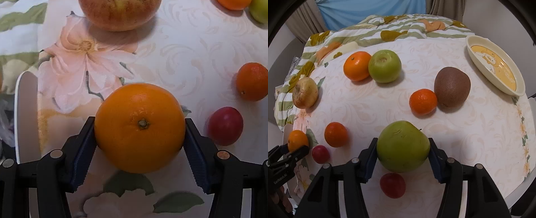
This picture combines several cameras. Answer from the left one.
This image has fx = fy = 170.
what is distance of the large orange at (140, 127) to the camera
Measure in centimeters. Just the number.
=> 8.9
What depth does the camera see the spot at (97, 174) at (centimeters)? Just the number.
=> 13.0
How far does the large orange at (140, 127) sit from the spot at (219, 67) (centimeters)? Just the number.
=> 11.6
What's the depth to the spot at (85, 213) (centimeters)? Just the number.
=> 12.3
The spot at (249, 52) — depth (centimeters)? Just the number.
=> 16.2
